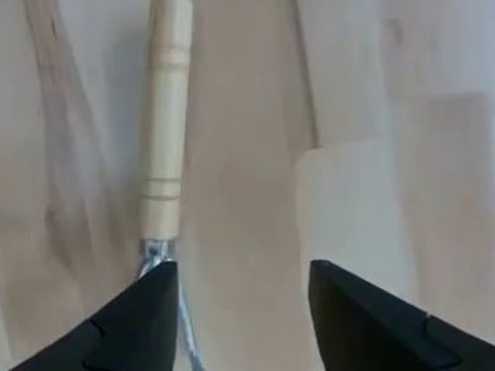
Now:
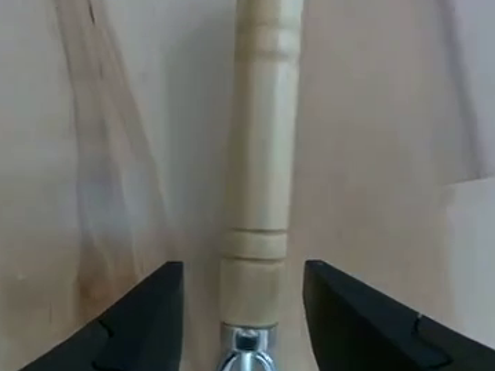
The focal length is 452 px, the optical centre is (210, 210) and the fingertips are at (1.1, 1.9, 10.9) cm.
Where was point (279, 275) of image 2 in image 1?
[176, 208]
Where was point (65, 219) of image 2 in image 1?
[38, 170]
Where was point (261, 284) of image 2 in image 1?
[164, 214]
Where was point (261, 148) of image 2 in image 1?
[162, 129]
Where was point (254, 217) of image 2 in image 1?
[159, 171]
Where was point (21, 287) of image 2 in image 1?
[8, 215]
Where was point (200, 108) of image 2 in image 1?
[128, 95]
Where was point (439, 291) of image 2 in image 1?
[290, 228]
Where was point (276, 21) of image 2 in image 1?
[171, 44]
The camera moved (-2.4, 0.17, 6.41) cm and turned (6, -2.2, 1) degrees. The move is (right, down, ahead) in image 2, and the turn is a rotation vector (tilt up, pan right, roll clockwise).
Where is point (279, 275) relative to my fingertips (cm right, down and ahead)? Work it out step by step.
Same point in image 1: (176, 208)
Lens distortion: small
Corrected for the turn = (176, 208) rotated by (-6, 2.2, -1) degrees = (194, 256)
Disparity in x = 194 - 279 = -85 px
Pixels from centre = 194 - 210 = -16 px
Depth = (focal length * move right - pixels from centre * move ahead) / disparity = (452 * (-2.4) - (-16) * 6.41) / (-85) = (-1084.8 - (-102.56)) / (-85) = -982.24 / (-85) = 11.6 cm
Right of the camera = (x - centre x) * depth / focal length = (279 - 210) * 11.6 / 452 = 1.8 cm
Down from the camera = (y - centre y) * depth / focal length = (275 - 210) * 11.6 / 452 = 1.7 cm
Offset = (right, down, depth) - fingertips = (1.8, 1.7, 11.6) - (1.1, 1.9, 10.9) = (0.7, -0.2, 0.7) cm
Between the fingers? maybe
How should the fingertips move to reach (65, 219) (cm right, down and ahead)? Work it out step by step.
Same point in image 1: (38, 170)
Lens distortion: small
Corrected for the turn = (38, 170) rotated by (-6, 2.2, -1) degrees = (58, 220)
Disparity in x = 58 - 65 = -7 px, too small to triangulate
Depth: about 12.7 cm
Right of the camera = (x - centre x) * depth / focal length = (65 - 210) * 12.7 / 452 = -4.1 cm
Down from the camera = (y - centre y) * depth / focal length = (219 - 210) * 12.7 / 452 = 0.3 cm
Offset = (right, down, depth) - fingertips = (-4.1, 0.3, 12.7) - (1.1, 1.9, 10.9) = (-5.2, -1.6, 1.8) cm
Between the fingers? no
